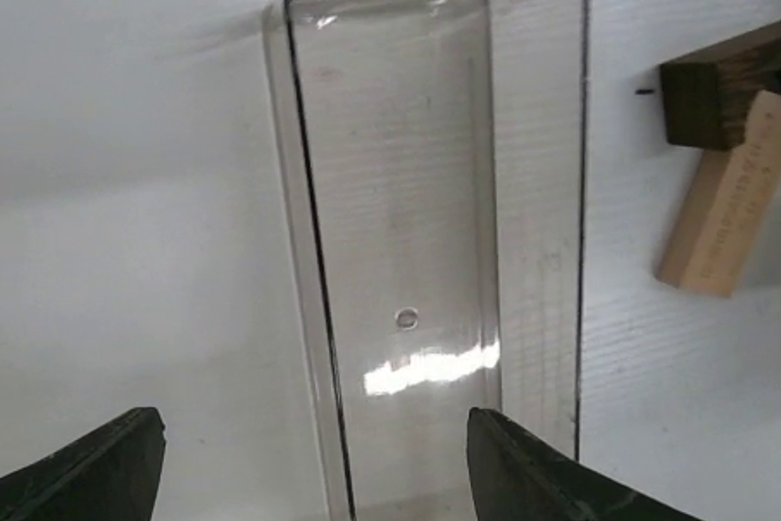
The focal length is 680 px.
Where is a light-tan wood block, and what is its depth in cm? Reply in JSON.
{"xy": [735, 185], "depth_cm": 24.7}
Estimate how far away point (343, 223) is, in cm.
23.9
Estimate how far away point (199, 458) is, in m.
0.261
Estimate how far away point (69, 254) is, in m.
0.225
